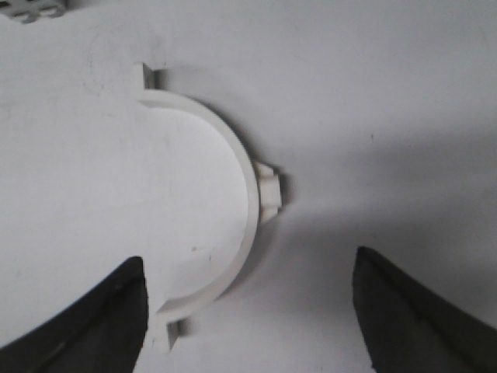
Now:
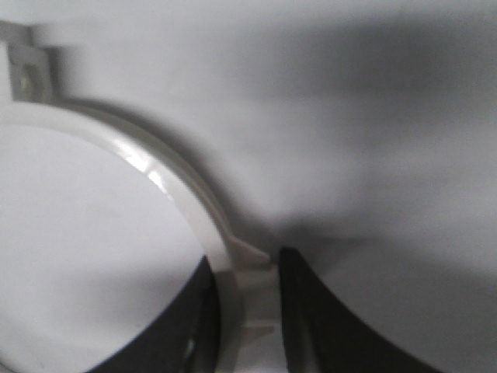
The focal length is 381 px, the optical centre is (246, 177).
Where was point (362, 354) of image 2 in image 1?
on the gripper
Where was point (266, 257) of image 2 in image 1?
on the gripper
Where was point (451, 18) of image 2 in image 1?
out of view
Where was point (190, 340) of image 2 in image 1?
on the gripper
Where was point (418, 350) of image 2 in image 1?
out of view
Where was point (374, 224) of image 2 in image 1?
out of view
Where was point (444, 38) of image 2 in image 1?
out of view
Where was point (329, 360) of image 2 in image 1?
on the gripper
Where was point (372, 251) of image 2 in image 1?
out of view
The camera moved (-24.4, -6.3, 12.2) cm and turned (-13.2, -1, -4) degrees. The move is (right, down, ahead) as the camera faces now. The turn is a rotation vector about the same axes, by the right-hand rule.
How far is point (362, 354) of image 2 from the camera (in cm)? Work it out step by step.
Same point in image 1: it moves with the camera, so can't triangulate
Depth ≈ 6.4 cm
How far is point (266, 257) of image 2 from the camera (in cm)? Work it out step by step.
Same point in image 1: it moves with the camera, so can't triangulate
Depth ≈ 10.7 cm
